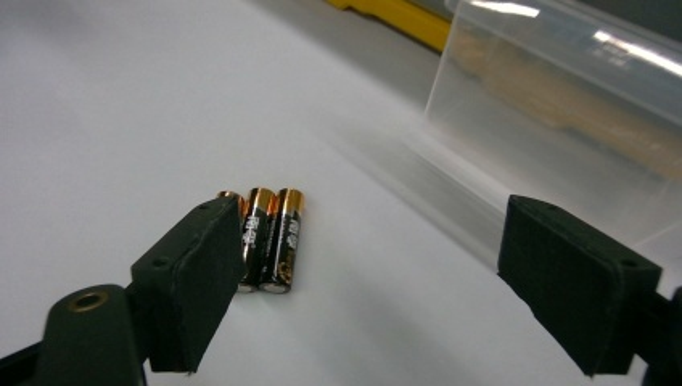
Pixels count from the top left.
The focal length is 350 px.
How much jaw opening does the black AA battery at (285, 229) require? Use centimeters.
Probably around 1.3 centimeters.
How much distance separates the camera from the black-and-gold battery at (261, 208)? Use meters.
The camera is 0.169 meters from the black-and-gold battery at (261, 208).
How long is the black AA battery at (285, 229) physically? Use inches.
I make the black AA battery at (285, 229) about 2.0 inches.
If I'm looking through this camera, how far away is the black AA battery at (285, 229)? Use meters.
It's roughly 0.164 meters from the lens.
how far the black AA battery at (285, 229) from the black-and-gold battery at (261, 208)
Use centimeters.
Around 1.6 centimeters, point to point.
